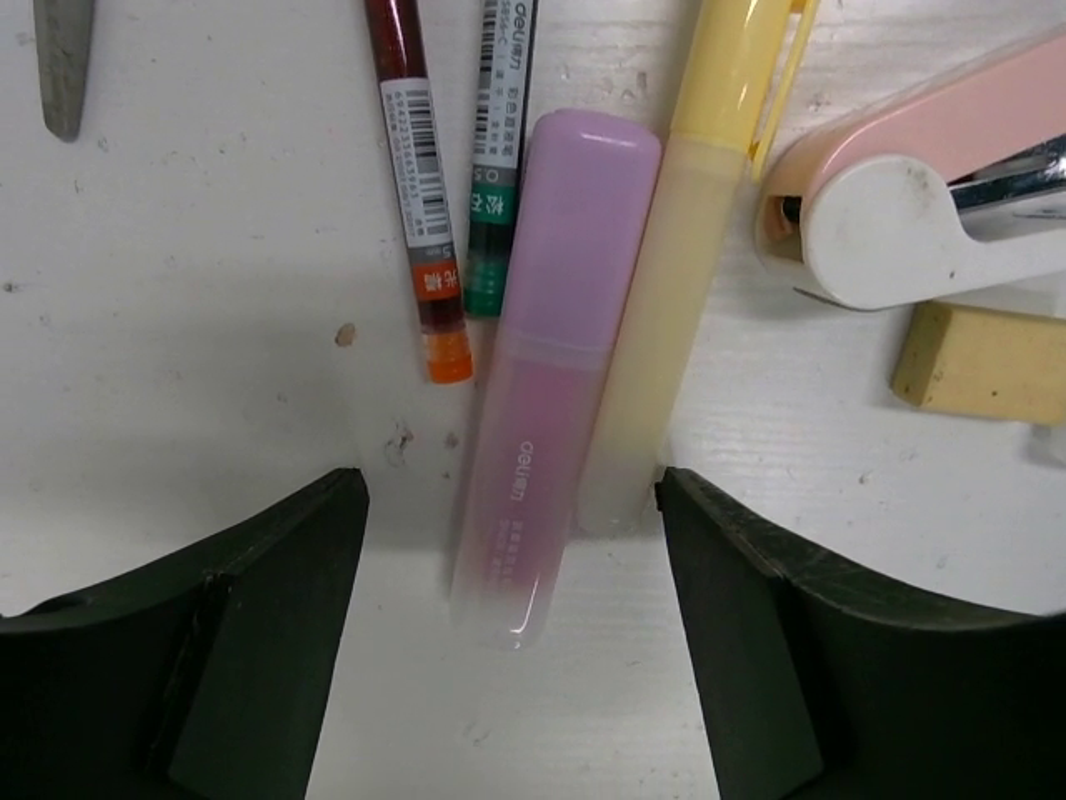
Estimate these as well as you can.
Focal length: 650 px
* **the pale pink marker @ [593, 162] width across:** 2.2 cm
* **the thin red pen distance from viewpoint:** 11.2 cm
